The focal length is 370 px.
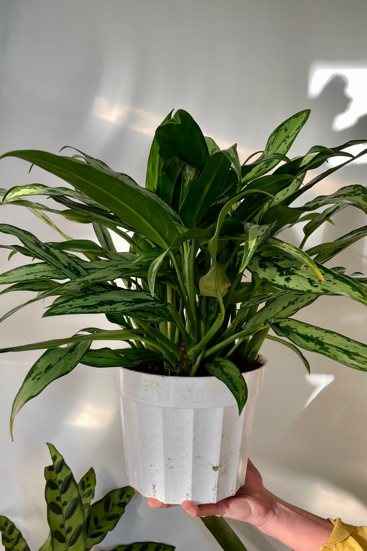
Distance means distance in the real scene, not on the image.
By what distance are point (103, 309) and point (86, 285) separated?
0.27 feet

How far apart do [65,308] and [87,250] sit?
0.21 metres

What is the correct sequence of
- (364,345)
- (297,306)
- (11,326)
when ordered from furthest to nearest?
(11,326) > (297,306) > (364,345)

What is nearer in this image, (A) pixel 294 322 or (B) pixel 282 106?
(A) pixel 294 322

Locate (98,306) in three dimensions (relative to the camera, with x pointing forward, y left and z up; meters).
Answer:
(0.41, 0.10, -0.03)

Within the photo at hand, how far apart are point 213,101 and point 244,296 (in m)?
0.58

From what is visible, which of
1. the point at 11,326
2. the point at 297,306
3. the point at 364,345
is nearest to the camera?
the point at 364,345

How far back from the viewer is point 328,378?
3.12ft

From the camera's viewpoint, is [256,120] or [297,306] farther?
[256,120]

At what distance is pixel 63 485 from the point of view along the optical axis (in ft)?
2.52

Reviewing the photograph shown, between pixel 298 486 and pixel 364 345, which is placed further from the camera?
pixel 298 486

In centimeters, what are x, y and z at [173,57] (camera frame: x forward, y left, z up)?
(90, 2, 53)

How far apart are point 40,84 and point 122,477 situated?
97cm

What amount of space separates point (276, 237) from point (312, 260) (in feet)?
1.98

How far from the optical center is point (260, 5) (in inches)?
35.9

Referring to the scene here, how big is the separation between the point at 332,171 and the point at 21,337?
74 cm

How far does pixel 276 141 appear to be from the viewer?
55 centimetres

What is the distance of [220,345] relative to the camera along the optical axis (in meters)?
0.52

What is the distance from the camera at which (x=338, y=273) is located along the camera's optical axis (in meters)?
0.53

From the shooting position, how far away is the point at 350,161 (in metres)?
0.44

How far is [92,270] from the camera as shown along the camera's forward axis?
1.54 feet

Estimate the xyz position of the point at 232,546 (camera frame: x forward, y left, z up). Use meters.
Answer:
(0.85, -0.11, -0.62)

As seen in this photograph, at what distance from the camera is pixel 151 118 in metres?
0.90
